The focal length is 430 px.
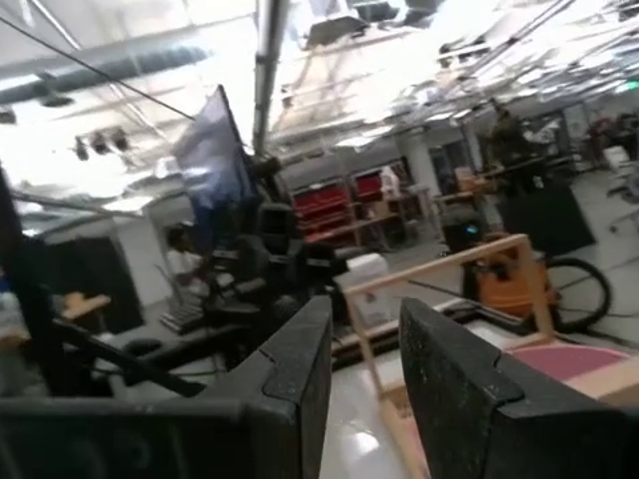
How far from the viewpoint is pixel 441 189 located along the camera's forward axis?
18.729ft

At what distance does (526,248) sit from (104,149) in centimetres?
515.7

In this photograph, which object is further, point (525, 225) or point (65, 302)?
point (525, 225)

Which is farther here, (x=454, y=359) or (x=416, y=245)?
(x=416, y=245)

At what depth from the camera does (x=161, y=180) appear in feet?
16.561

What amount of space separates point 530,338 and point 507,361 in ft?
2.030

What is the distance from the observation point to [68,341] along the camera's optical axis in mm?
735

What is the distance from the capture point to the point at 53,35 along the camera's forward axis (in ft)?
11.854

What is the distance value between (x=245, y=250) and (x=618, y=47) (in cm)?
675.1

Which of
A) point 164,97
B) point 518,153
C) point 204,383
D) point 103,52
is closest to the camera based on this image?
point 204,383

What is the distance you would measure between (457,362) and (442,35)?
5.870m

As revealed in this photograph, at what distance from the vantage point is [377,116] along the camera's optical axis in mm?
5521

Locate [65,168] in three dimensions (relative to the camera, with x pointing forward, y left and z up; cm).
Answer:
(478.8, 280.1, 78.7)

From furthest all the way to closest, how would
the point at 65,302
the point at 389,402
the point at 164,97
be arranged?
the point at 164,97 > the point at 65,302 > the point at 389,402

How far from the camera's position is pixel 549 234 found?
192.01 inches

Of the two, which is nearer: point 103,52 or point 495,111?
point 103,52

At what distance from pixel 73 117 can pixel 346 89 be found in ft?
10.297

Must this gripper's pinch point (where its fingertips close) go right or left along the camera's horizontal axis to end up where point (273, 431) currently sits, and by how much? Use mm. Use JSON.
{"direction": "left", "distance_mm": 18}

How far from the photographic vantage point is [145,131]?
493.9 centimetres

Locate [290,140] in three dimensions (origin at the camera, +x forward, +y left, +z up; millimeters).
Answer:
(5456, 358, 1248)

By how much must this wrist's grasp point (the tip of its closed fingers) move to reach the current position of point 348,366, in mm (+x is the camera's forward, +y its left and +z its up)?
(697, -41, -219)

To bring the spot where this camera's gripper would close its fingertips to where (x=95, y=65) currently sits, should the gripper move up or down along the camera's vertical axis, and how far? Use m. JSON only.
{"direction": "up", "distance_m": 1.610}

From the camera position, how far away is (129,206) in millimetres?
4971

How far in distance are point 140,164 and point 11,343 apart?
311.0cm

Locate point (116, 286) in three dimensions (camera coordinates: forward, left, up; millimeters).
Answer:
(4341, 2034, -474)

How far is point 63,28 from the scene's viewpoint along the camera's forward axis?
11.812 feet

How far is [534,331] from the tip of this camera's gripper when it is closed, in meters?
0.645
